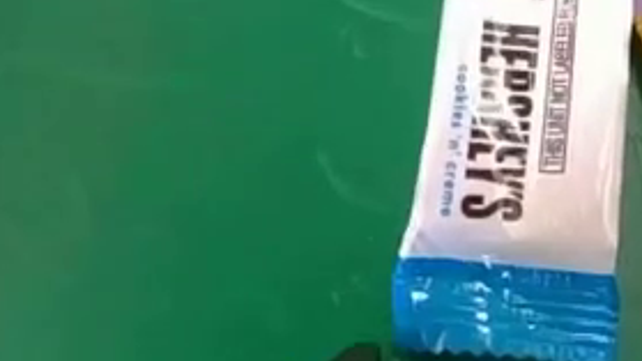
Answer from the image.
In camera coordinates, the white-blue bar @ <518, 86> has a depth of 10.7 cm.
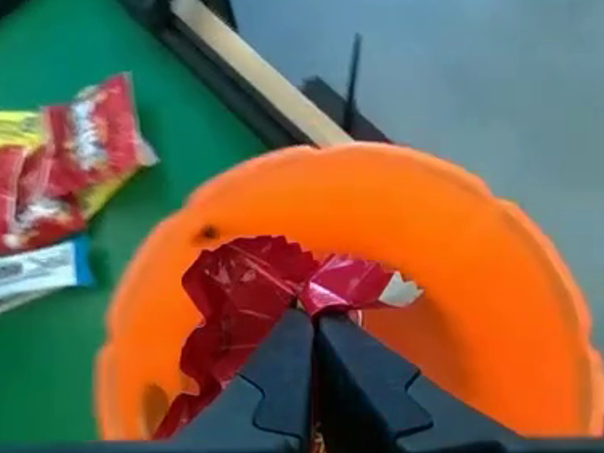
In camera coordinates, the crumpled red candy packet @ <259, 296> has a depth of 11.5 cm.
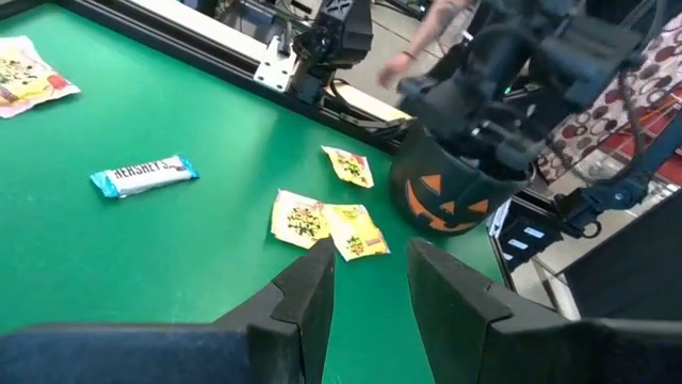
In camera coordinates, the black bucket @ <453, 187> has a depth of 41.4 cm.
